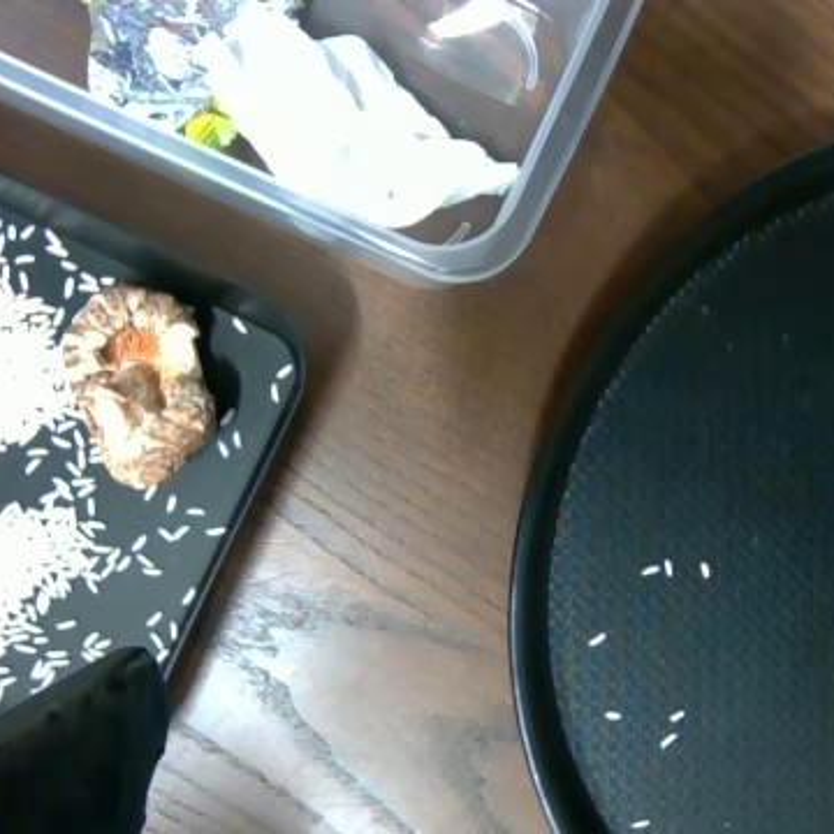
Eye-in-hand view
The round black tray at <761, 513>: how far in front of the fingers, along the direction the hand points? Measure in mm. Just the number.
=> 169
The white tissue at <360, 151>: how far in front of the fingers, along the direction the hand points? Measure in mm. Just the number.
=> 188
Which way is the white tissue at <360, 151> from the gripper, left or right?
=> left
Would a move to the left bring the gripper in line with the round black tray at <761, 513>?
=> no
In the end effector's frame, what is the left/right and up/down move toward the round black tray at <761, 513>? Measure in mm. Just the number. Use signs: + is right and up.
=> (90, -85)
